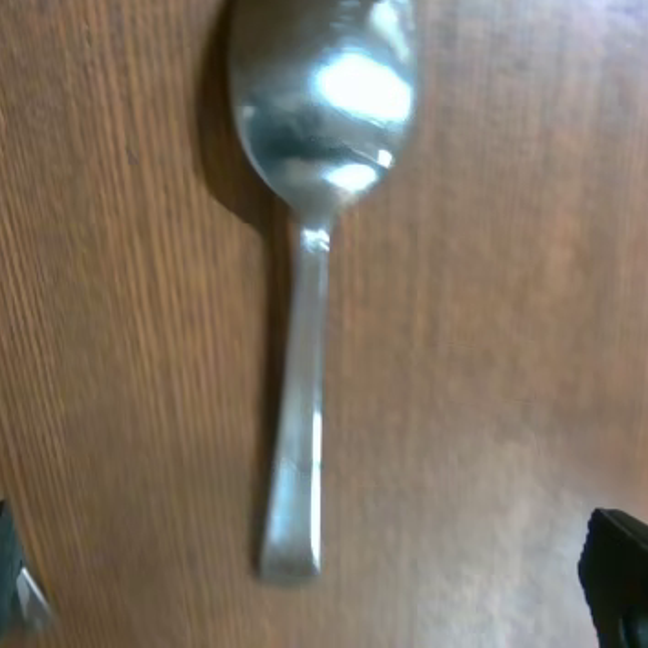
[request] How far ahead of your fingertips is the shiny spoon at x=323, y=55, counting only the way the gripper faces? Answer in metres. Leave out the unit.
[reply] 0.070
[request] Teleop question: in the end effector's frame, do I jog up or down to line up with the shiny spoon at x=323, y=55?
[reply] up
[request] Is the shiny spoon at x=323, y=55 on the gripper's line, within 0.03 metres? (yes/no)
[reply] No
